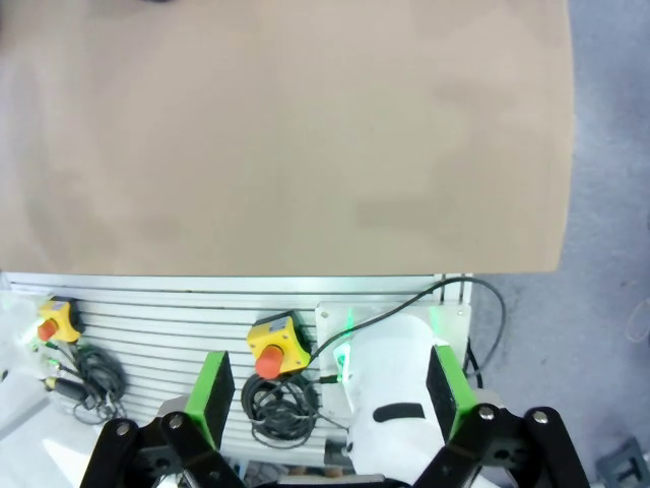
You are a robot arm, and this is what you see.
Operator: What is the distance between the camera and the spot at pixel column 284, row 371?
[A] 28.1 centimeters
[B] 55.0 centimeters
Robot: B
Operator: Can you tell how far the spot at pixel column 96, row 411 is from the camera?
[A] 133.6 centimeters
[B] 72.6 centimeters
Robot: B
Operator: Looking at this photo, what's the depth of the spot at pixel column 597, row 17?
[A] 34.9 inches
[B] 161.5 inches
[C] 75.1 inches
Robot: A
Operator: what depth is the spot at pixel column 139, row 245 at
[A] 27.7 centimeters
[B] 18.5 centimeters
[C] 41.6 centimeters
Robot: C
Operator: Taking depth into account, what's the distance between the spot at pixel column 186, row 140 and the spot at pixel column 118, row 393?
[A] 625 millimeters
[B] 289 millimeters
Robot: A
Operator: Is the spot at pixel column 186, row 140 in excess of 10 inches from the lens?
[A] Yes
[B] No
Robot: A
